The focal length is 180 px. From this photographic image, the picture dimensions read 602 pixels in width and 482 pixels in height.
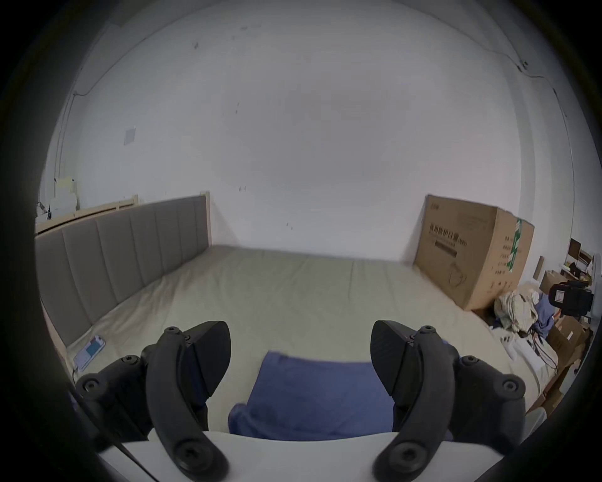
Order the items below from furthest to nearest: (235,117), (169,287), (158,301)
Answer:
(235,117) > (169,287) > (158,301)

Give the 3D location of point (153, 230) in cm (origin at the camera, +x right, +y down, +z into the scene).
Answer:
(-69.0, -5.4, 64.6)

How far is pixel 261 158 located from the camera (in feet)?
3.426

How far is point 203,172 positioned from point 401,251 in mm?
1530

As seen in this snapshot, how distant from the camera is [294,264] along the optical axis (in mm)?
990

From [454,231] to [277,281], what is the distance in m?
0.971

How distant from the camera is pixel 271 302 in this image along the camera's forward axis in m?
0.642

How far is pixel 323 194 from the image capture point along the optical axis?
1082 millimetres

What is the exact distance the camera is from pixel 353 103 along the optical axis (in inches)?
34.58

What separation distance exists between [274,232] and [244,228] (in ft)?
0.711

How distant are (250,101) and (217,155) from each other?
44.3cm

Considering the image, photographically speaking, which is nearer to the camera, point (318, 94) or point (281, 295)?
point (281, 295)

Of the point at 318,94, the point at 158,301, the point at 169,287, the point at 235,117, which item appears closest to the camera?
the point at 158,301

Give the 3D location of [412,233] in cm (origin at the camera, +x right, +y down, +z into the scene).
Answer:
(78.3, -5.7, 109.9)

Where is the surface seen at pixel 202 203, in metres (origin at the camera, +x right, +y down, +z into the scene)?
(-0.653, -0.250, 1.044)

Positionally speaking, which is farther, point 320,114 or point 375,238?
point 375,238

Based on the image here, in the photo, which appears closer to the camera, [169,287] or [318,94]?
[169,287]

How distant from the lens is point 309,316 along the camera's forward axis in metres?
0.585

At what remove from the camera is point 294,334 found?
1.635ft

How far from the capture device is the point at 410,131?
889mm

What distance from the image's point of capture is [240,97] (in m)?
0.915

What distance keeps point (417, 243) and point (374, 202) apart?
1.511 feet

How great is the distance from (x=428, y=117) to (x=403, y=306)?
1.240 meters
